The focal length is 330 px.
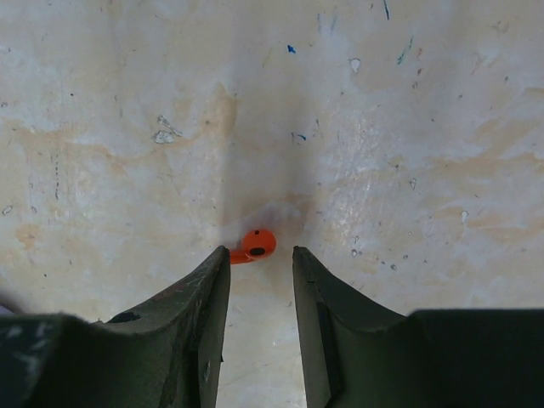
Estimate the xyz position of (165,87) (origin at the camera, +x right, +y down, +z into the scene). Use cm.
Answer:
(-4.3, -4.9, 13.5)

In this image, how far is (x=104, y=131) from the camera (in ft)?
0.466

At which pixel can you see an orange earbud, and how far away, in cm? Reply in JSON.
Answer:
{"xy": [254, 246], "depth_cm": 14.9}

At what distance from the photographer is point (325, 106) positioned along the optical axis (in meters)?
0.136

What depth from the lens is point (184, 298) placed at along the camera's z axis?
8.7 centimetres

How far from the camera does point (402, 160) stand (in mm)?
143

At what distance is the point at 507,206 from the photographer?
0.490 feet

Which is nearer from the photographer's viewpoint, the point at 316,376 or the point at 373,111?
the point at 316,376

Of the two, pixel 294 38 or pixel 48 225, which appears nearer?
pixel 294 38

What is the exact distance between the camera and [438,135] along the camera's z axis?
0.457ft

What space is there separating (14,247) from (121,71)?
0.342 ft

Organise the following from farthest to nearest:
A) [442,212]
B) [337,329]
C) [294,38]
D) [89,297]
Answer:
[89,297] → [442,212] → [294,38] → [337,329]

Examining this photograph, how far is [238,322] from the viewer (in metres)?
0.175

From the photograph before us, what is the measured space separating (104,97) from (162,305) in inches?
3.89

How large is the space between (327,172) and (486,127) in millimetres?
68

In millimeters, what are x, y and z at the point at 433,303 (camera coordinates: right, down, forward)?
(82, 49, 168)

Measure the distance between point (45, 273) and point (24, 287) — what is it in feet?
0.053

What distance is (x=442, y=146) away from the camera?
141 millimetres
